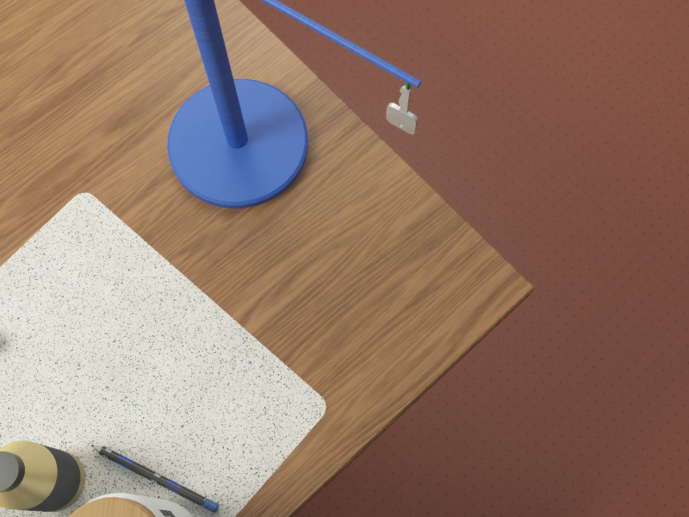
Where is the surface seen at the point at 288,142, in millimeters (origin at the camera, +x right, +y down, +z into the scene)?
(-58, -118, 826)

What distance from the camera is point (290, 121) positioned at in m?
0.834

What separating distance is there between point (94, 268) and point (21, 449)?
0.211 m

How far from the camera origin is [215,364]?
767 mm

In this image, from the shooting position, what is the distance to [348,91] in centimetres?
165.4

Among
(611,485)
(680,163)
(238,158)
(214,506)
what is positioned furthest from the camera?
(680,163)

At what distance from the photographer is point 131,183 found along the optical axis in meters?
0.827

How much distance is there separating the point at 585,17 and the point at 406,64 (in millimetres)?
398

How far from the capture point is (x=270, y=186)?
31.92 inches

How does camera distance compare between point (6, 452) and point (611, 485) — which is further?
point (611, 485)

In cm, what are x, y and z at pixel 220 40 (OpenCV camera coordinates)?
(-10.0, -17.6, 65.4)

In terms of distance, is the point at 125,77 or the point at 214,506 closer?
the point at 214,506

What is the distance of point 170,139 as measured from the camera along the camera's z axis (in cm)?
82.8

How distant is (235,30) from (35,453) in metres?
0.488

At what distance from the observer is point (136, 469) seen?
72.8 centimetres

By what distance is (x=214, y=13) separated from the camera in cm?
62.1

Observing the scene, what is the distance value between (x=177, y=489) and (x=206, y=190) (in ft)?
0.944
